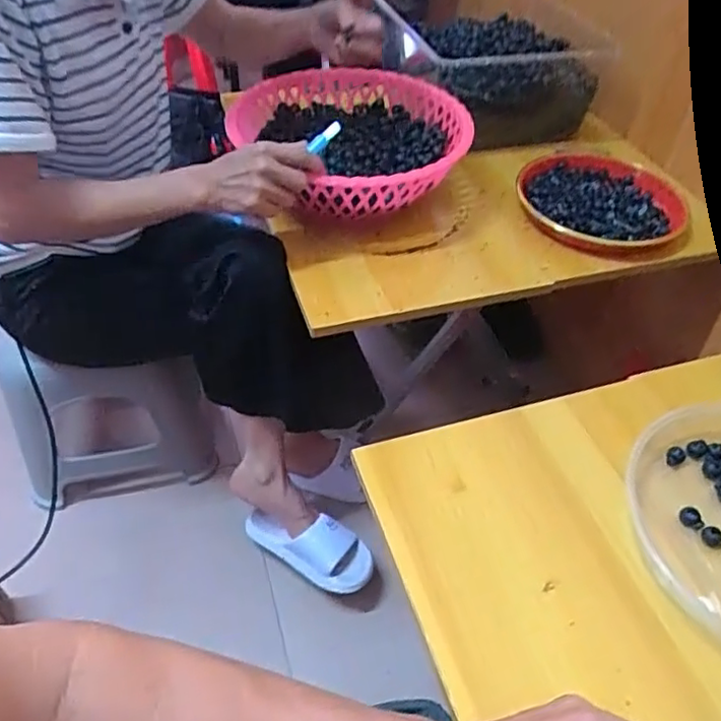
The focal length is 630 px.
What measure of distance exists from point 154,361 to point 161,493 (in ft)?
1.040

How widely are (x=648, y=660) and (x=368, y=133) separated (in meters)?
0.707

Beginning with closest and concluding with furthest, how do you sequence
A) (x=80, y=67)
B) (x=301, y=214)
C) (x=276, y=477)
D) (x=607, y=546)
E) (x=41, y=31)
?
(x=607, y=546) → (x=41, y=31) → (x=80, y=67) → (x=301, y=214) → (x=276, y=477)

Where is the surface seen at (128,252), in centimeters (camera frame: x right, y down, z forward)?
(-28.9, -13.5, 79.1)

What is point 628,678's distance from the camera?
44.2cm

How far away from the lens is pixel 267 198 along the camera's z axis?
0.669 meters

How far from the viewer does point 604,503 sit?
0.509 metres

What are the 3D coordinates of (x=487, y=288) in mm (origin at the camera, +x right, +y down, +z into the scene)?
(149, -84, 742)

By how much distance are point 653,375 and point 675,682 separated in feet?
0.975

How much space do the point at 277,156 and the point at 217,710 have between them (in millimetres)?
535

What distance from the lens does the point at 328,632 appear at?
97.3 centimetres

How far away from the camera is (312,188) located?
0.719 metres

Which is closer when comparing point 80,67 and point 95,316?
point 80,67

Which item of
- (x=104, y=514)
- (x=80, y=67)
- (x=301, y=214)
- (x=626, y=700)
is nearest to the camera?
(x=626, y=700)

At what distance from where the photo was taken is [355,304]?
73.6 centimetres

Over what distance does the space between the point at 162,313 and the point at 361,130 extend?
0.370 metres

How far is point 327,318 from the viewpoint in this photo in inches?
27.69

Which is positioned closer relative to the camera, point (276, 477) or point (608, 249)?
point (608, 249)

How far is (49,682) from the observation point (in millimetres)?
306

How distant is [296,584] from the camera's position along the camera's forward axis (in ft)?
3.287

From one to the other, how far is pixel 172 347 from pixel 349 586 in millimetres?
430

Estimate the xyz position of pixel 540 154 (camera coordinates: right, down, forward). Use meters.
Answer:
(0.275, -0.314, 0.968)
